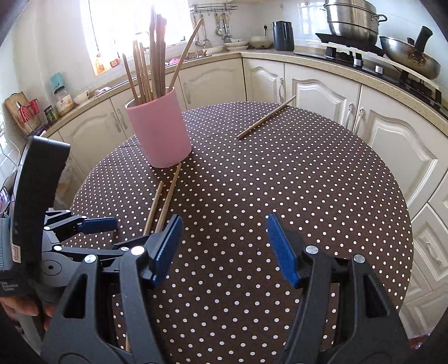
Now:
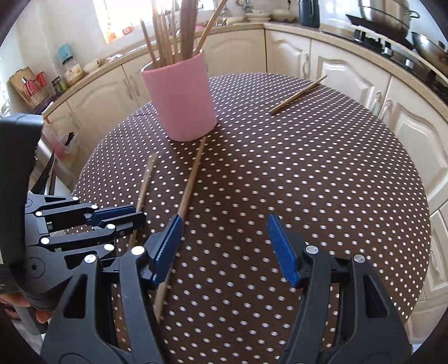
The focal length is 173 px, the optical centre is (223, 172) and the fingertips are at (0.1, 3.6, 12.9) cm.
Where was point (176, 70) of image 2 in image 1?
[154, 106]
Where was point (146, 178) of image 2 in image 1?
[131, 200]
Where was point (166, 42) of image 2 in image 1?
[145, 78]
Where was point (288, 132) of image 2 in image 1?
[253, 152]
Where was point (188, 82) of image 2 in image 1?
[164, 116]
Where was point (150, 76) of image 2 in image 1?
[133, 112]
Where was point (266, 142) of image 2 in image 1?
[233, 163]
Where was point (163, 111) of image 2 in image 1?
[145, 142]
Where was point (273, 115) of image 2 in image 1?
[241, 139]
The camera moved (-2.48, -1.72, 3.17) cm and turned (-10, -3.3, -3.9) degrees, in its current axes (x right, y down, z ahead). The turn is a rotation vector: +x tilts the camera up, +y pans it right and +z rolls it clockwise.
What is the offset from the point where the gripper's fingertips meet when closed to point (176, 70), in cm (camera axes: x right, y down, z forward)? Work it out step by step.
In image 1: (154, 106)
Lens distortion: too large to triangulate
Depth by eye ≈ 16.1 cm
Right of the camera ≈ -5.2 cm
Down from the camera ≈ -11.3 cm
From the fingertips = (right, down, depth) − fingertips = (-5.2, -11.3, 16.1) − (0.1, 3.6, 12.9) = (-5.3, -14.9, 3.2) cm
Between the fingers? no
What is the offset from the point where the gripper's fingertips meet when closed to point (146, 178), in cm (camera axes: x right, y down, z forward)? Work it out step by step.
In image 1: (131, 200)
Lens distortion: too large to triangulate
Depth by eye ≈ 20.9 cm
Right of the camera ≈ -10.1 cm
Down from the camera ≈ 0.7 cm
From the fingertips = (right, down, depth) − fingertips = (-10.1, 0.7, 20.9) − (0.1, 3.6, 12.9) = (-10.2, -2.9, 8.0) cm
Between the fingers? no
